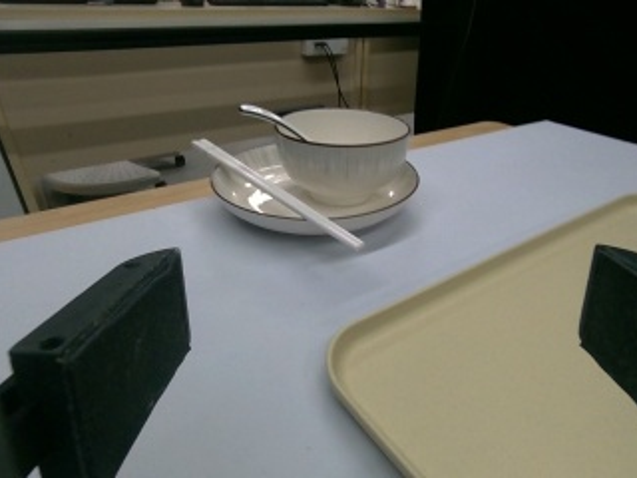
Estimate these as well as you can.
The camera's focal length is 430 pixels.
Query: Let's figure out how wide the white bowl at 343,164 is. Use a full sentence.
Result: Edge to edge, the white bowl at 343,164 spans 0.099 m.
